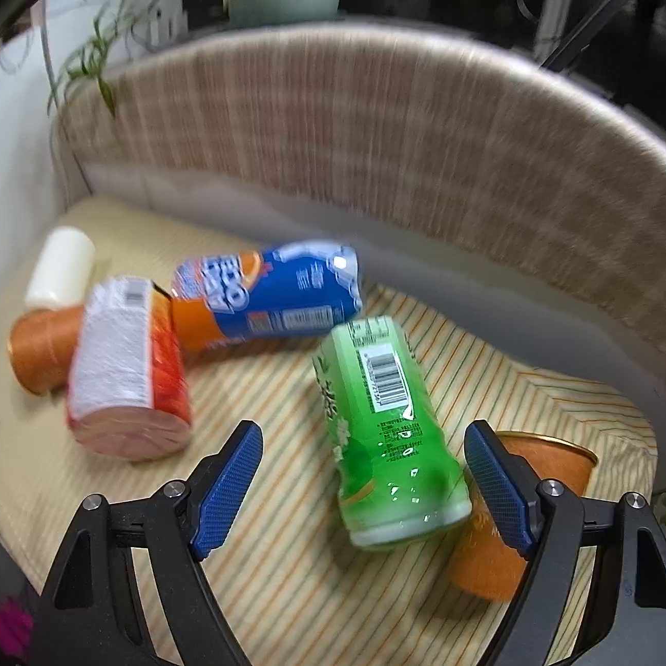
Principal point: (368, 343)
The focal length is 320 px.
> What translation vector, in millimeters, points from the camera to the orange packet? Axes: x right, y down, z forward.
[-115, 17, 124]
